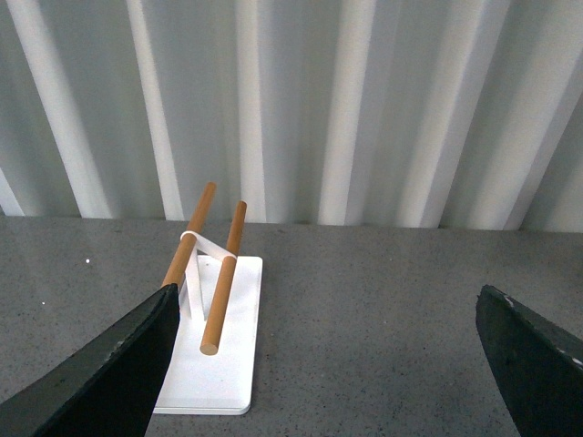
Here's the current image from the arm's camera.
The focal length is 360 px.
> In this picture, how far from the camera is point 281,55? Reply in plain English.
The depth is 51.9 cm.
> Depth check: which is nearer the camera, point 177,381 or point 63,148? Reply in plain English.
Point 177,381.
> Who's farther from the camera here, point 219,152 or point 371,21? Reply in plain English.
Point 219,152 is further.
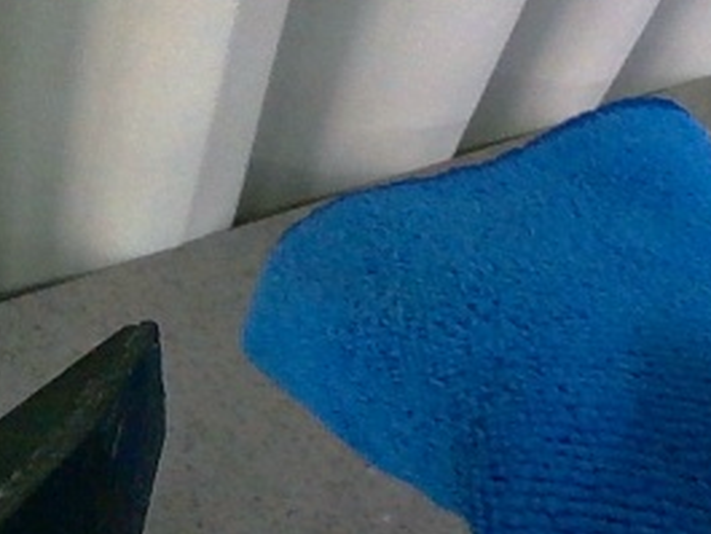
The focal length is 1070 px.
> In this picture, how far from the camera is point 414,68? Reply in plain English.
The depth is 59.6 cm.
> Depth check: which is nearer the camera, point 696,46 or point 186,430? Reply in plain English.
Point 186,430.
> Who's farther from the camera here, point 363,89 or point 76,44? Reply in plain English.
Point 363,89 is further.
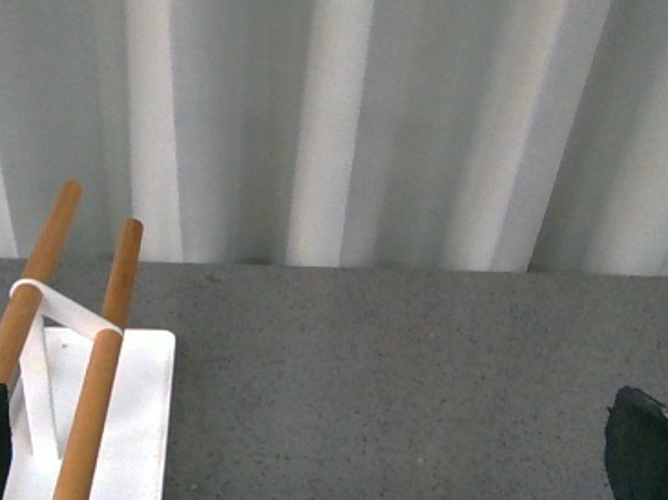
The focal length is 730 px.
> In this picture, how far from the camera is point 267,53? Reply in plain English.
The depth is 60.1 cm.
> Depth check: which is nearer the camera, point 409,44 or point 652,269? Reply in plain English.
Point 409,44.
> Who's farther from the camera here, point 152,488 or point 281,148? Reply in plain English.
Point 281,148 is further.
